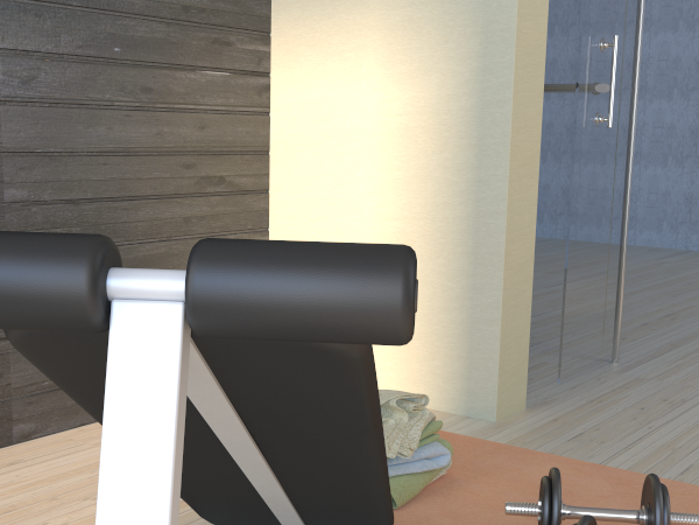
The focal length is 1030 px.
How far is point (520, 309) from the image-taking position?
122 inches

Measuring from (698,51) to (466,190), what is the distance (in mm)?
5417

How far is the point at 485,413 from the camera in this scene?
3054 mm

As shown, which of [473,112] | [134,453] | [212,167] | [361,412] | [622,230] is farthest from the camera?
[622,230]

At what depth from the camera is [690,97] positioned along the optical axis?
308 inches

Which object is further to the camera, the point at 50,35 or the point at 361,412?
the point at 50,35

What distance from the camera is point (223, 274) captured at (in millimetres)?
812

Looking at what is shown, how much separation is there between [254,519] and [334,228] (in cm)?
162

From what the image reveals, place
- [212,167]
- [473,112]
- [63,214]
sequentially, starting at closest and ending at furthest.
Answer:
[63,214], [473,112], [212,167]

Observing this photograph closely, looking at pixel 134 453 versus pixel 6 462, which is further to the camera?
pixel 6 462

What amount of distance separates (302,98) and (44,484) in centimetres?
152

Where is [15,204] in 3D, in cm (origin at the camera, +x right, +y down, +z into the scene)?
(-85, -15, 266)

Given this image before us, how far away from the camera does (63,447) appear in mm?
2697

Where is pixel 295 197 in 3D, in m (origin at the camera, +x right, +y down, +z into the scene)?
(-0.18, -0.21, 3.40)

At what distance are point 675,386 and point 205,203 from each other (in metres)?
1.71

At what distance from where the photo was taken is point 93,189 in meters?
2.86

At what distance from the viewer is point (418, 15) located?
3072 millimetres

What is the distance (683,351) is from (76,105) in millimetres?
2578

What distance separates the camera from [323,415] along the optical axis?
1133 mm

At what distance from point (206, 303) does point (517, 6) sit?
2.28 m

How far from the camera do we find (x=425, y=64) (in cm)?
307

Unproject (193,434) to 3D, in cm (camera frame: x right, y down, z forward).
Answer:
(-19, 21, 125)

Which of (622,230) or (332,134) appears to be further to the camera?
(622,230)
